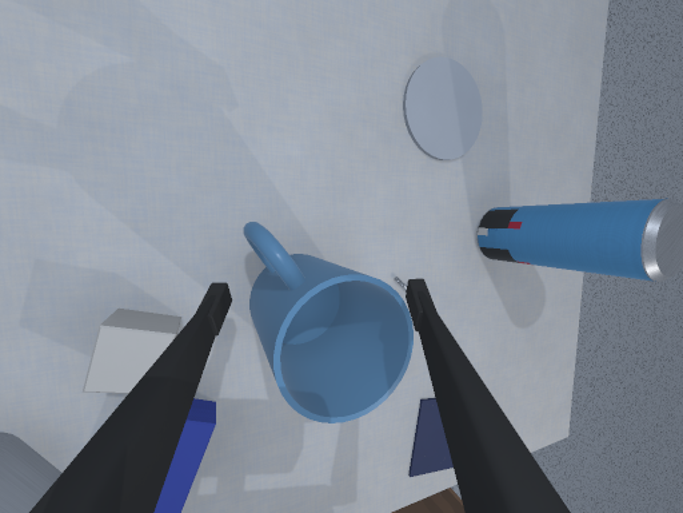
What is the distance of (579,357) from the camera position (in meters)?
1.463

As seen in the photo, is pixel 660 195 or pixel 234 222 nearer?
pixel 234 222

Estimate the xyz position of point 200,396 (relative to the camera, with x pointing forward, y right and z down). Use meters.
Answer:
(0.217, -0.101, 0.100)

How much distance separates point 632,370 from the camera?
167.3 cm

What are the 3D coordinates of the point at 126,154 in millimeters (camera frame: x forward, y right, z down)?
(186, -132, -63)

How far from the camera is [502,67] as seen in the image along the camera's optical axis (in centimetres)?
29.3

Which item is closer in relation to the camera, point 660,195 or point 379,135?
point 379,135

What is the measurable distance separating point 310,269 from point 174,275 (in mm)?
101

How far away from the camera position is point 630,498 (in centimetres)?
182.2

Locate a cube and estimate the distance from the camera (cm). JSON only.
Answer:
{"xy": [128, 349], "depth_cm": 16.5}

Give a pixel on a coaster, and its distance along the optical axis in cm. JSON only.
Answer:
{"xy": [442, 108], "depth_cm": 26.6}

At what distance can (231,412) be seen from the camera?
0.227 meters

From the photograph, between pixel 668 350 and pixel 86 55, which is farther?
pixel 668 350

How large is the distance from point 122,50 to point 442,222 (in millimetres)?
265

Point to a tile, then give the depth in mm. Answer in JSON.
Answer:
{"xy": [430, 441], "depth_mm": 304}

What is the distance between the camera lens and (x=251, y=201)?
0.217 metres

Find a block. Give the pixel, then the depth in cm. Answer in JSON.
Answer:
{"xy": [187, 456], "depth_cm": 19.1}

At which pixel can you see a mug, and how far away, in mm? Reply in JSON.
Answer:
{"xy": [328, 333], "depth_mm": 239}

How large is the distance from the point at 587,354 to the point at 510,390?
156.2 centimetres

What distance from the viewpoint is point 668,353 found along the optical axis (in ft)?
5.961

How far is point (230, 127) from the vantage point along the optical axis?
206mm

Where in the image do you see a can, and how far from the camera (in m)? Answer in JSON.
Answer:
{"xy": [590, 237], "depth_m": 0.208}

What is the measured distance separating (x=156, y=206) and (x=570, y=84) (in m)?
0.426
